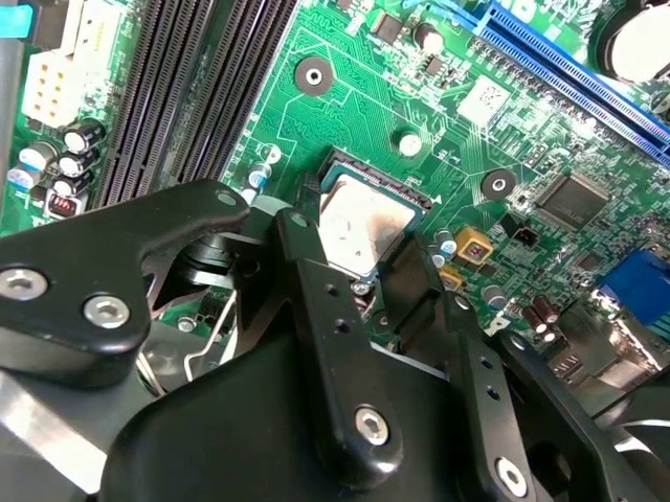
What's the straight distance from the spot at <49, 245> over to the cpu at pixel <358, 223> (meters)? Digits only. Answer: 0.098
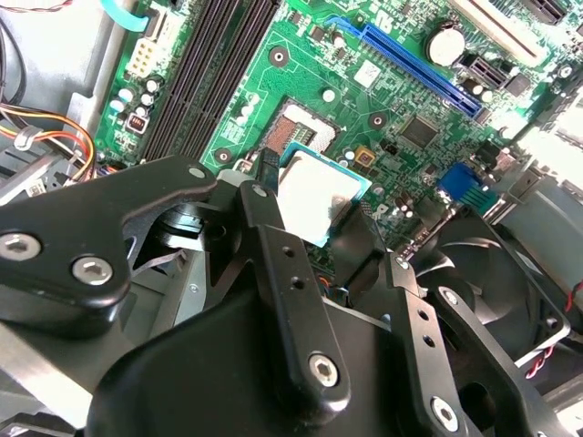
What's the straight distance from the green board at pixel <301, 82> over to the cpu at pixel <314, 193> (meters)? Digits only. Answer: 0.105
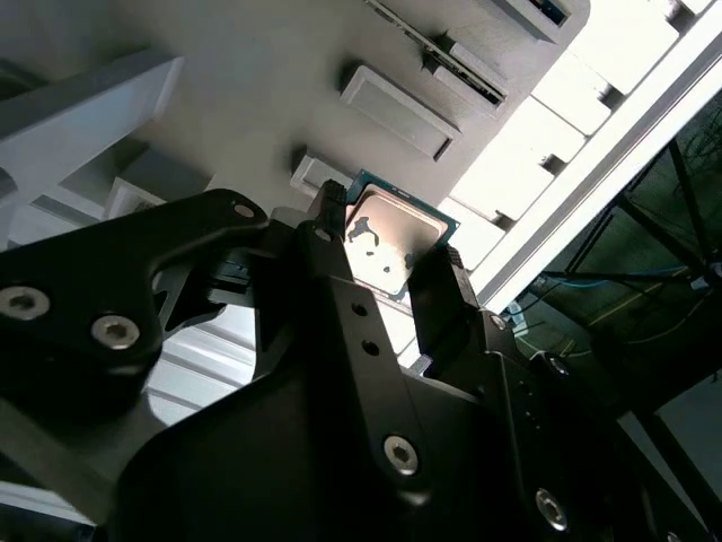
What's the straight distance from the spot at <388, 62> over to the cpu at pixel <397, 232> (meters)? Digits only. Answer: 0.097
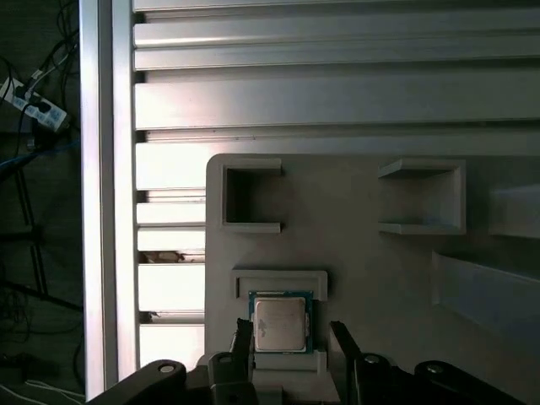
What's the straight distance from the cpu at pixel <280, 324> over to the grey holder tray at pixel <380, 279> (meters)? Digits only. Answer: 0.068
